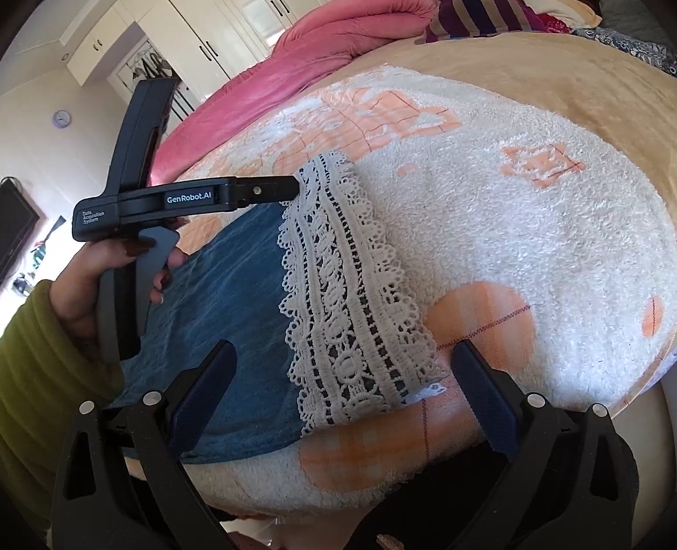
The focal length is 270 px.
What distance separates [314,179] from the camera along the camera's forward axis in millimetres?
192

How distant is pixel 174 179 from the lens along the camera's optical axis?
82.6 cm

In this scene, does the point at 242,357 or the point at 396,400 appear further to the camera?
the point at 242,357

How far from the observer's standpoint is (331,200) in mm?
166

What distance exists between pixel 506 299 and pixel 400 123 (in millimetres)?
223

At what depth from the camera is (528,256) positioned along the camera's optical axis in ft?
0.36

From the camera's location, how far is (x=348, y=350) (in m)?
0.11

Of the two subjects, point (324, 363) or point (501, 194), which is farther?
point (501, 194)

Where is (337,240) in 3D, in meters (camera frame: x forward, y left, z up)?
(0.147, 0.001, 0.019)

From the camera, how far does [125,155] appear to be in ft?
0.37

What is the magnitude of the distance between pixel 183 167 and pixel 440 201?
963 millimetres

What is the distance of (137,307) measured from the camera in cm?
15.5

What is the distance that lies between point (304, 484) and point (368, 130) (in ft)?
1.06

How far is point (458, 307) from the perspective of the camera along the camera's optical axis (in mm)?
116

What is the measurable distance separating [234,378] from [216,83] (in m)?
2.92

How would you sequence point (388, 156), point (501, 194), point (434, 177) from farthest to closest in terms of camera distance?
point (388, 156) > point (434, 177) > point (501, 194)

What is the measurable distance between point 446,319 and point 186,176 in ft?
2.83

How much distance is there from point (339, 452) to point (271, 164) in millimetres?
363

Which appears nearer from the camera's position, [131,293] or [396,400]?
[396,400]

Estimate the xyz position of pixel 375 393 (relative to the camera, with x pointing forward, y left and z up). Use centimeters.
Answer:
(9.4, -1.4, -4.5)

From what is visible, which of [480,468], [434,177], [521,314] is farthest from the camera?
[434,177]

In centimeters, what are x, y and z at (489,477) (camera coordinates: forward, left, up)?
(7.3, -6.2, -8.4)

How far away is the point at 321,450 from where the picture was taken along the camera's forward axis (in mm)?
117
